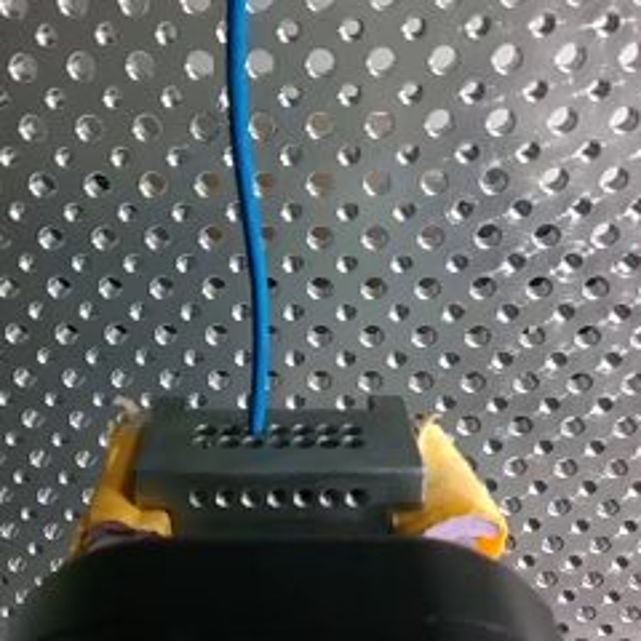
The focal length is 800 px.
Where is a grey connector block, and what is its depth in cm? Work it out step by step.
Pixel: (313, 479)
Edges: (134, 468), (420, 465)
Apparent span = √((420 − 134)² + (468 − 465)²) = 286 px
Actual span ≈ 4.1 cm
Depth = focal length × actual span ÷ apparent span = 800 × 4.1 ÷ 286 = 11.5 cm
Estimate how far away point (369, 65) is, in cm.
26.6
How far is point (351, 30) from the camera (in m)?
0.261
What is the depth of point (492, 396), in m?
0.320
